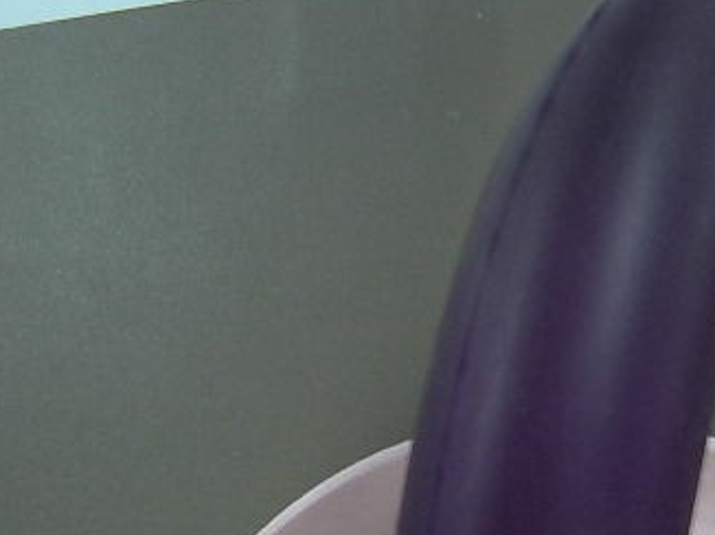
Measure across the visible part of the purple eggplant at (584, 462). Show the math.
Actual span ~ 2.6 cm
Edges: (418, 434), (697, 482)
Span in the image = sqrt((697 - 418)**2 + (482 - 434)**2) = 283 px
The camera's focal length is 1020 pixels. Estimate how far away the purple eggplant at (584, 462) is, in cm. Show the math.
Distance from the camera = focal length * actual span / span in the image = 1020 * 2.6 / 283 = 9.4 cm
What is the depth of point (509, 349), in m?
0.09
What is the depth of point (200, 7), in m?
0.30
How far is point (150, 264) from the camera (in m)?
0.29
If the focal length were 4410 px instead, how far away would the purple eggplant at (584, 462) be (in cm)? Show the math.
Distance from the camera = focal length * actual span / span in the image = 4410 * 2.6 / 283 = 40.5 cm
